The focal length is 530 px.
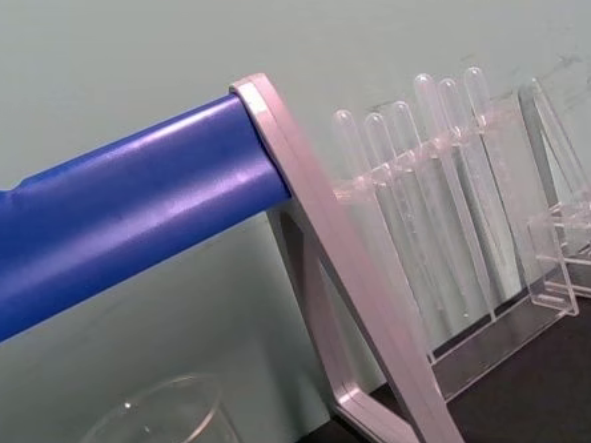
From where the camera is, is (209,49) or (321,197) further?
(209,49)

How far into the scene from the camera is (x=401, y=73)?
0.52 meters

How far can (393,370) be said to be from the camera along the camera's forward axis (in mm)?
325

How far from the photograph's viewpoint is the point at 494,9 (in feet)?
1.82

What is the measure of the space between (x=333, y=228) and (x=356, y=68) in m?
0.24

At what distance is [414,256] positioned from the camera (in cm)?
50.4

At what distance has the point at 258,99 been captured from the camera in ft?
0.99

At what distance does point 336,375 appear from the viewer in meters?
0.45

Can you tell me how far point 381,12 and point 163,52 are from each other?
21.4 cm

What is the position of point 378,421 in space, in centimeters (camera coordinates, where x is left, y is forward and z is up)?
(-6.7, 42.2, -16.2)

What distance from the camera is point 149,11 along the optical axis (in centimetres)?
42.8

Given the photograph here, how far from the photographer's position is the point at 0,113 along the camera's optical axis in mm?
394

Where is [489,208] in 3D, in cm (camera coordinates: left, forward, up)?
(-19.9, 53.5, 1.4)

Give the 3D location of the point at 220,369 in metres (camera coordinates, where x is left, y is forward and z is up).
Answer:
(0.066, 0.464, -0.131)

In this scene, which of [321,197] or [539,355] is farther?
[539,355]

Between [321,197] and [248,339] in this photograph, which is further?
[248,339]

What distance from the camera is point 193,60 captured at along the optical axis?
1.458ft

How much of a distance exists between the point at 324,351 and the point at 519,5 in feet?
1.40

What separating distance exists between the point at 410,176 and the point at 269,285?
16.7cm

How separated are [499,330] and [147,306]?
0.33 metres

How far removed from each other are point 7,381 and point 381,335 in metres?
0.29
